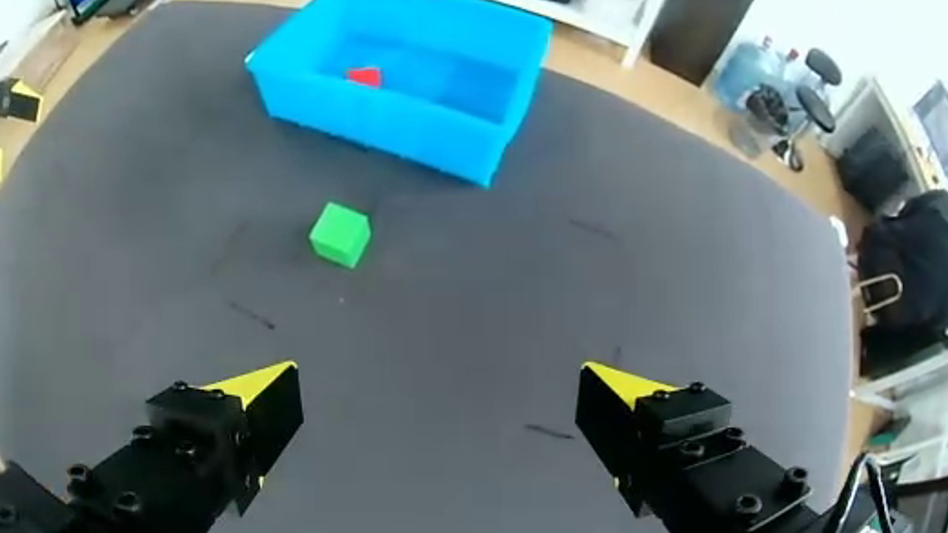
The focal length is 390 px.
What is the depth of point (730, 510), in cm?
3.8
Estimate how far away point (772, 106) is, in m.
1.199
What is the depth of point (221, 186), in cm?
29.0
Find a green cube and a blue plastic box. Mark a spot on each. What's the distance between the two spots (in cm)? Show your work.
Green cube: pixel (341, 235), depth ≈ 25.1 cm
Blue plastic box: pixel (459, 59), depth ≈ 37.6 cm
Gap across the image ≈ 20.4 cm
Depth gap = 37.6 - 25.1 = 12.5 cm
Total distance = √(gap across the image² + depth gap²) = √(20.4² + 12.5²) = 23.9 cm
